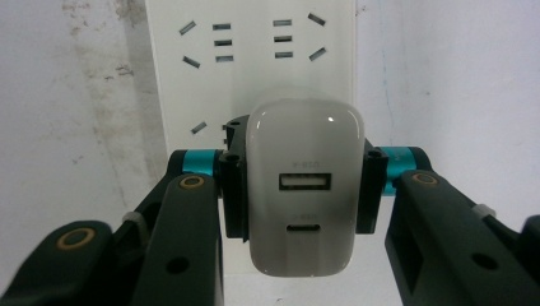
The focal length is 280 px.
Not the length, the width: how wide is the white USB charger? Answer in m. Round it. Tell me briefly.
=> The white USB charger measures 0.03 metres across.
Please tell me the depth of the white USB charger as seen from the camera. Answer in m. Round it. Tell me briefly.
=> Relative to the camera, the white USB charger sits at a depth of 0.08 metres.
